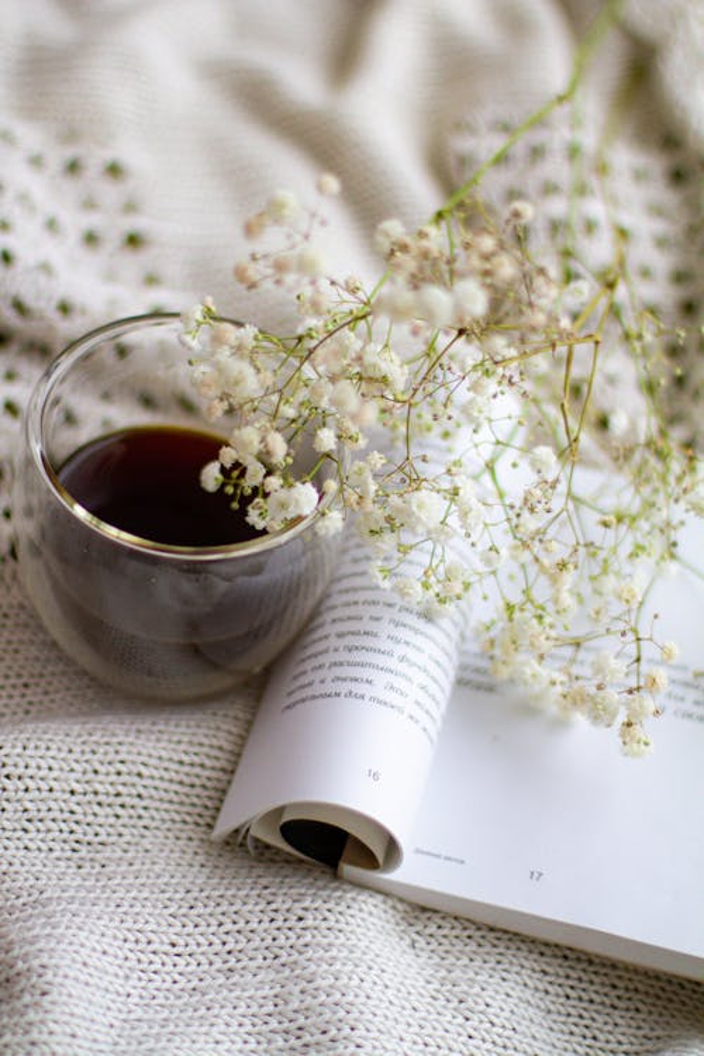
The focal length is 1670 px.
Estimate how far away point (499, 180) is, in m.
0.60
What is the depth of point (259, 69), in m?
0.62
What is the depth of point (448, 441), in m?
0.49
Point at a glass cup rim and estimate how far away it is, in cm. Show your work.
Location: (97, 523)
Edge pixels: (44, 371), (247, 556)
Size in the image = sqrt((247 - 44)^2 + (556 - 371)^2) = 275 px
Actual size: about 7.3 cm
Depth = focal length * actual size / size in the image = 1670 * 7.3 / 275 = 44.3 cm
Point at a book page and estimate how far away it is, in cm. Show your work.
Location: (348, 727)
Edge pixels: (300, 851), (396, 597)
Size in the image = sqrt((396 - 300)^2 + (851 - 597)^2) = 272 px
Actual size: about 7.4 cm
Depth = focal length * actual size / size in the image = 1670 * 7.4 / 272 = 45.4 cm
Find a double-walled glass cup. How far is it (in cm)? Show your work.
Location: (138, 576)
Edge pixels: (62, 354), (220, 689)
Size in the image = sqrt((220 - 62)^2 + (689 - 354)^2) = 370 px
Actual size: about 10.0 cm
Depth = focal length * actual size / size in the image = 1670 * 10.0 / 370 = 45.1 cm
